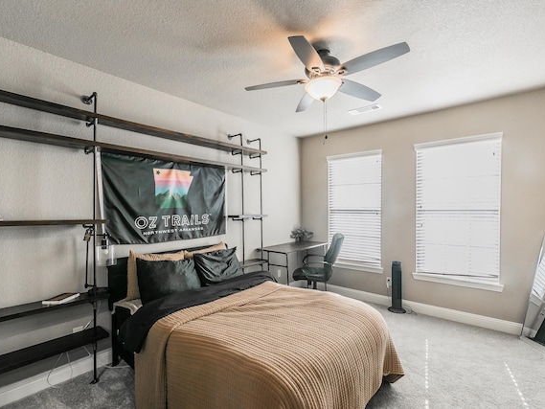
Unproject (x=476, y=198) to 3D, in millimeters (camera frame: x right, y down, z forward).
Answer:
(2545, -74, 3644)

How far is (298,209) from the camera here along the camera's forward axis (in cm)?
530

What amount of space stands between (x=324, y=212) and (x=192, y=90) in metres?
3.00

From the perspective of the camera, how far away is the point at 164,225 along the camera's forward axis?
10.3ft

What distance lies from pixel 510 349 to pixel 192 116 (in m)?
4.31

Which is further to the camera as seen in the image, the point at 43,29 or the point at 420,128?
the point at 420,128

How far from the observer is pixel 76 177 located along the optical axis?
99.8 inches

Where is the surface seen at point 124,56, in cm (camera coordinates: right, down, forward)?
(-128, -127, 242)

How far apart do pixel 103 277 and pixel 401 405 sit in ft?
8.95

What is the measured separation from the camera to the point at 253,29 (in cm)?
206

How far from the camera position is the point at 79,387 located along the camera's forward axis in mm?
2302

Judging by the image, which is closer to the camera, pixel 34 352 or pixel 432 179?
pixel 34 352

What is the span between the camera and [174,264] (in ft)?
8.86

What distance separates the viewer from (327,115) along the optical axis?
13.2ft

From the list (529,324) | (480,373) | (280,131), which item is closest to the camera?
(480,373)

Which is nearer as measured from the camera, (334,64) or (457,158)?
(334,64)

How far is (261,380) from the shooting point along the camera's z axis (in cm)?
146

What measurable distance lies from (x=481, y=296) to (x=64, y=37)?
502cm

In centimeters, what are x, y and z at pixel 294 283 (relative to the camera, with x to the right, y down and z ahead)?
(38, 136, 496)

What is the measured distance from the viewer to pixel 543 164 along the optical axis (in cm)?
323

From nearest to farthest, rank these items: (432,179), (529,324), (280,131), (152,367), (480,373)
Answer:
(152,367) → (480,373) → (529,324) → (432,179) → (280,131)

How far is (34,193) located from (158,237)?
3.79 feet

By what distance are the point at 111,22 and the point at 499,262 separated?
4.58 meters
